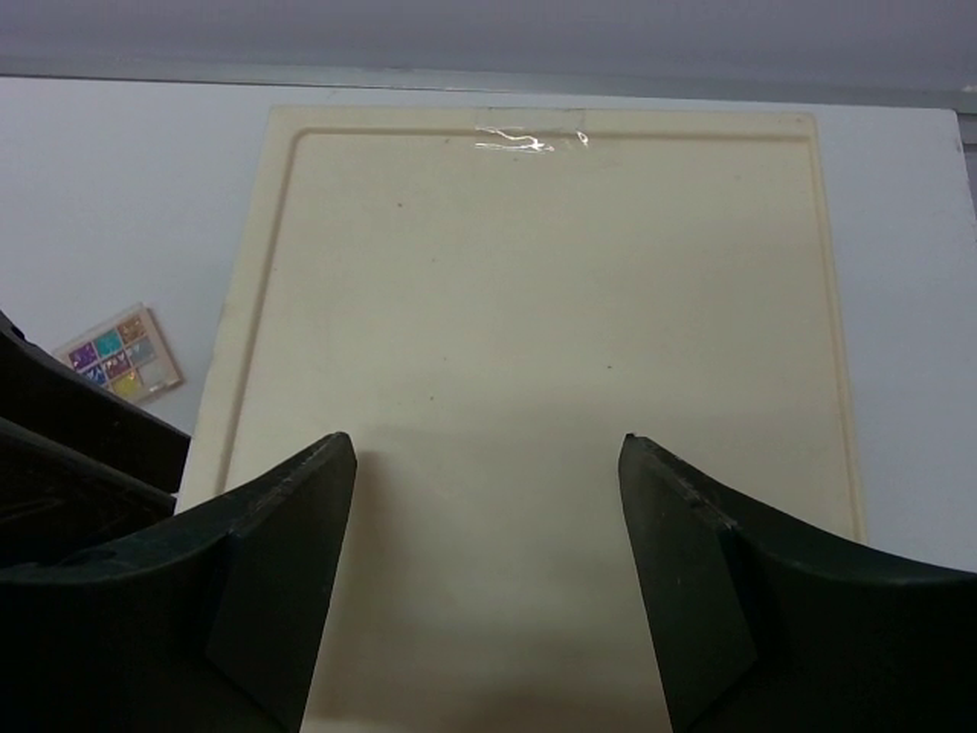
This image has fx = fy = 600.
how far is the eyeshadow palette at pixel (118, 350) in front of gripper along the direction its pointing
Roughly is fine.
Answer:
Measured along the approach axis, the fingertips are short of the eyeshadow palette at pixel (118, 350) by 21 centimetres.
